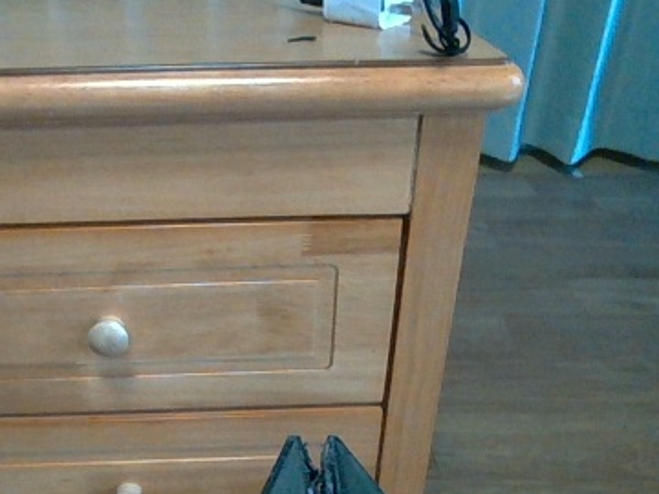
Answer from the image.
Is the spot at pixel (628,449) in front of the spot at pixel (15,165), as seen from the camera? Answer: no
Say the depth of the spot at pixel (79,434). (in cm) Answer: 49.3 cm
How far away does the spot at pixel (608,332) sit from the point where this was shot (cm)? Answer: 108.9 cm
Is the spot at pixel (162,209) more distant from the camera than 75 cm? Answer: no
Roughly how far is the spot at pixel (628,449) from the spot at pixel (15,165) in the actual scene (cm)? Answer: 75.9 cm
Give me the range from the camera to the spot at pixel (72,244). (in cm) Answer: 42.3 cm
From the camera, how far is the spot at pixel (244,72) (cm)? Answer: 38.6 cm
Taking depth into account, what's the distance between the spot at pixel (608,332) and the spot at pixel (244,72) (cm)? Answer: 85.6 cm
